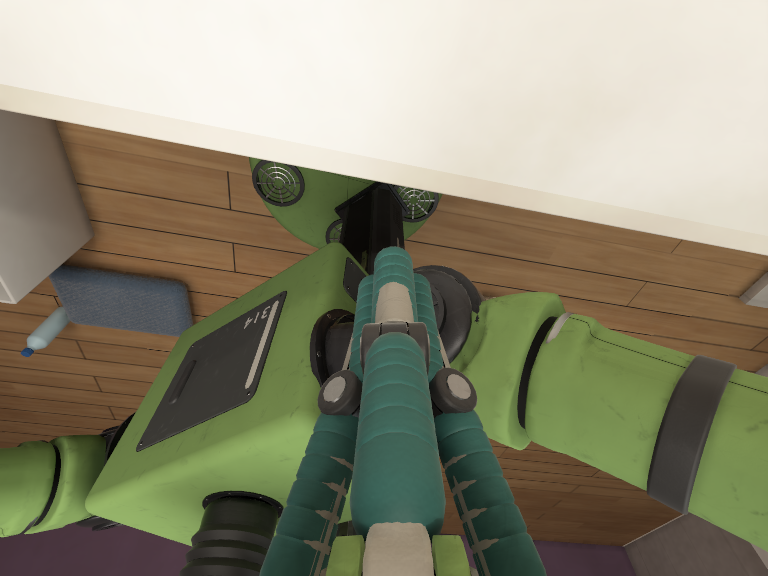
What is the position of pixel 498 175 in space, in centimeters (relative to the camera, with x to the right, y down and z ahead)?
(8.7, -8.6, 28.1)

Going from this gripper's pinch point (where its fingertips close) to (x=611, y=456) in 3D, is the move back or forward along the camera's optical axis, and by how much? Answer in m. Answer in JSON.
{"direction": "forward", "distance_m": 0.047}

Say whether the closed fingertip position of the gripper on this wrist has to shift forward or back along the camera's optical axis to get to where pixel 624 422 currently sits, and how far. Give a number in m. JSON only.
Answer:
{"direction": "forward", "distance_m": 0.039}

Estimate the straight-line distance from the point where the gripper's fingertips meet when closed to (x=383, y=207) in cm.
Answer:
78.0

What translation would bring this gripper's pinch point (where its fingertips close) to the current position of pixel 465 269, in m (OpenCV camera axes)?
(0.320, -0.076, 1.326)

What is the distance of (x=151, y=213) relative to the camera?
130.2 centimetres

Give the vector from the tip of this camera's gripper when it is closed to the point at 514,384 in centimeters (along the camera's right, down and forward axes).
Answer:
(7.0, 5.2, 7.4)

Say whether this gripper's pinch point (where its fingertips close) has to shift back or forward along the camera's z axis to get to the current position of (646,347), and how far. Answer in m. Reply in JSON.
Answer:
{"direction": "forward", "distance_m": 0.068}

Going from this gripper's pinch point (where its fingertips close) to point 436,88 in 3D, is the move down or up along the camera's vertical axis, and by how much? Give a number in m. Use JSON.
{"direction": "up", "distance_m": 0.134}

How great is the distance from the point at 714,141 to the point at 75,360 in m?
2.394

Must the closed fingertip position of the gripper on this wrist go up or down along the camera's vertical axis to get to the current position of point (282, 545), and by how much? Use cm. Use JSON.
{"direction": "down", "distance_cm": 5.4}

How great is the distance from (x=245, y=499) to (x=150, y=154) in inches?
48.36

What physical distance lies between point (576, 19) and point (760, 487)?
251 millimetres

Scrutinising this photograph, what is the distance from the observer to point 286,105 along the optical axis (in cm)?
24.9

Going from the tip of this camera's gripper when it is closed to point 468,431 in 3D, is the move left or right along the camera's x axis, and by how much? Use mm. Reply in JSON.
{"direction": "right", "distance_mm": 18}

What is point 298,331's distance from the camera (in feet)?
1.025

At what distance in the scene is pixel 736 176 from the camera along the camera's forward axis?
0.281 meters

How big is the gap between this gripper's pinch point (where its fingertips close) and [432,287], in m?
0.122

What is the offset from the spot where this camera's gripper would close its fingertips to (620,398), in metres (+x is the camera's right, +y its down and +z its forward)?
(0.109, 0.050, 0.042)

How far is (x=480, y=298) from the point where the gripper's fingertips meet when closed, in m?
0.129
